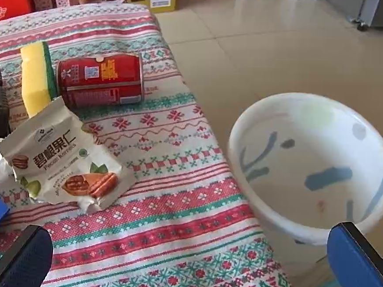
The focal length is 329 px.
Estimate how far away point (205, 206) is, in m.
0.271
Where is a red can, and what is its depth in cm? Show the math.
Location: (99, 80)
Edge pixels: (98, 56), (102, 106)
Apparent span = √((102 − 98)² + (106 − 56)²) = 50 px
True span ≈ 5.0 cm
Distance from the camera = focal length × true span / apparent span = 329 × 5.0 / 50 = 32.9 cm
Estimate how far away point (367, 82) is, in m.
0.969
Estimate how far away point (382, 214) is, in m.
0.279
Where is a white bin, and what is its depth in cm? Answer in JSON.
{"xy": [312, 170], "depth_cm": 45.7}
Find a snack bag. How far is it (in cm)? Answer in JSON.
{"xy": [61, 160], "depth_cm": 27.6}
